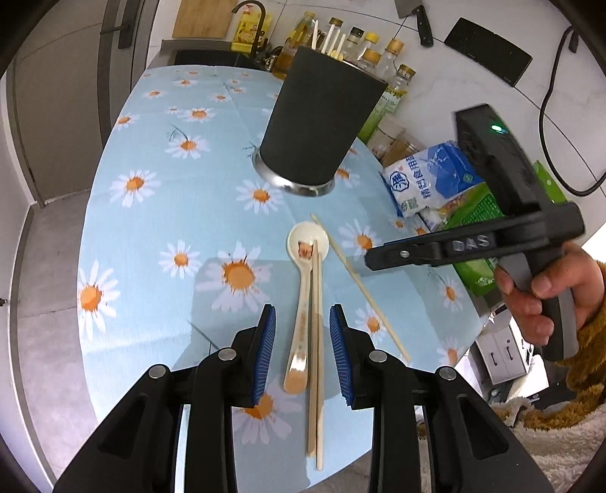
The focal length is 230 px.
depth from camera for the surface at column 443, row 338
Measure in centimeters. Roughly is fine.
24 centimeters
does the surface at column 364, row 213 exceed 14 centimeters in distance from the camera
yes
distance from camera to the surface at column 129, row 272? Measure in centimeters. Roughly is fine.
15 centimeters
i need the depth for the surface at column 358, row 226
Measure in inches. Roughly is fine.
11 inches
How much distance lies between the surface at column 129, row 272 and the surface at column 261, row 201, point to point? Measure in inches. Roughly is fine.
6 inches
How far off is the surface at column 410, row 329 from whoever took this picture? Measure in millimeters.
227 millimeters
